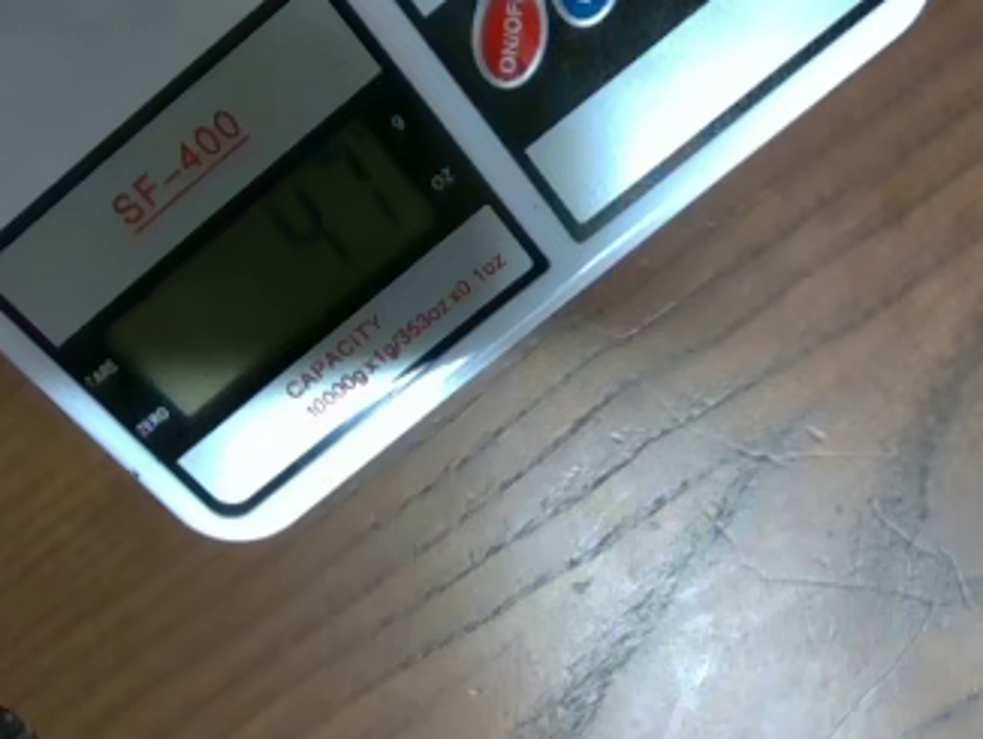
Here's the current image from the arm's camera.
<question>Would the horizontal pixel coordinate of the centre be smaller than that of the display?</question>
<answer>No</answer>
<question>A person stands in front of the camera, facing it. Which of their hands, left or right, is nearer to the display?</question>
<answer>Right</answer>
